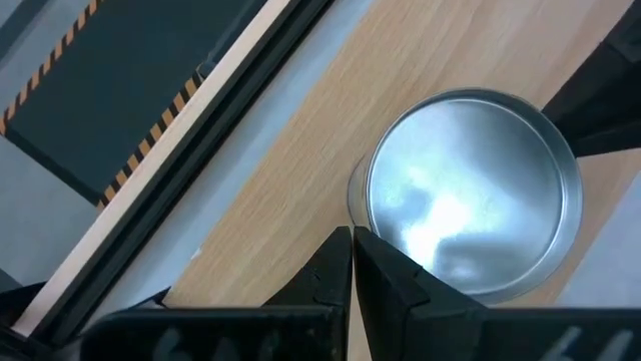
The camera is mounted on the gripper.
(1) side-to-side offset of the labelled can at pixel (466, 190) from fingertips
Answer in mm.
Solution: 40 millimetres to the right or so.
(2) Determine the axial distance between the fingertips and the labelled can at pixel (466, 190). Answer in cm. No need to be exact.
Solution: It's 1 centimetre.
